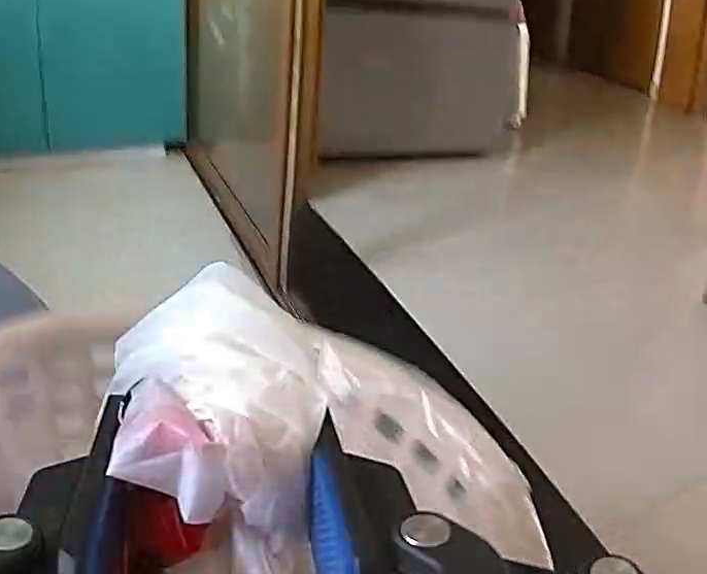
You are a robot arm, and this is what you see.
Question: depth of the surface at (662,408)
[meters]
Answer: 1.07

Question: Depth to the surface at (551,88), please. [meters]
Answer: 3.49

Question: Which is closer: the surface at (441,72), the surface at (684,105)?
Answer: surface at (441,72)

